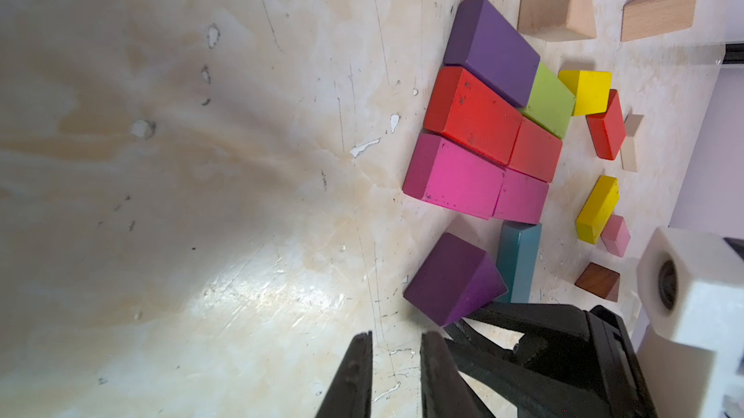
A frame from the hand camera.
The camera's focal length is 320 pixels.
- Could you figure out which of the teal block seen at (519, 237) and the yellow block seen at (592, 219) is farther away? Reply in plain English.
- That's the yellow block.
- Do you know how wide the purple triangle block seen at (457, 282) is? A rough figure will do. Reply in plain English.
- roughly 0.04 metres
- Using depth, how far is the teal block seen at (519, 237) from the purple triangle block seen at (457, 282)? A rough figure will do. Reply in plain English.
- They're about 0.08 metres apart.
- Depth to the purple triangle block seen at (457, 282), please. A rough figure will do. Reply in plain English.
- The camera is 0.16 metres from the purple triangle block seen at (457, 282).
